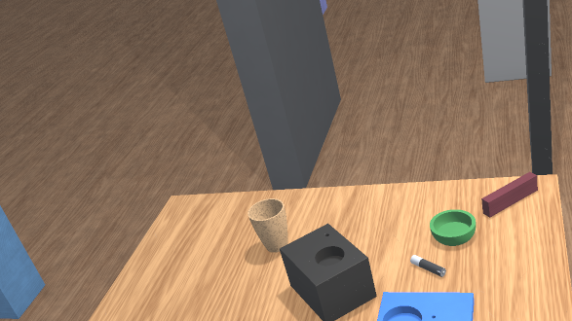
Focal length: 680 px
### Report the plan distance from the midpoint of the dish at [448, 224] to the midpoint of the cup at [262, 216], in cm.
approximately 22.5 cm

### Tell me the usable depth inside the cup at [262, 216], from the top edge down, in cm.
approximately 5.3 cm

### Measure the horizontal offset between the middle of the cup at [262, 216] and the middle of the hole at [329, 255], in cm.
approximately 13.7 cm

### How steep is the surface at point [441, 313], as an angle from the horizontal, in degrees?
approximately 0 degrees

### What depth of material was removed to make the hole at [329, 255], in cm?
approximately 1.4 cm

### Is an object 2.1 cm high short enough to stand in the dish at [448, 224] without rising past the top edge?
nope

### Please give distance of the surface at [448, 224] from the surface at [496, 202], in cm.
approximately 6.3 cm

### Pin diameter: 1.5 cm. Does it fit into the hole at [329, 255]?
yep

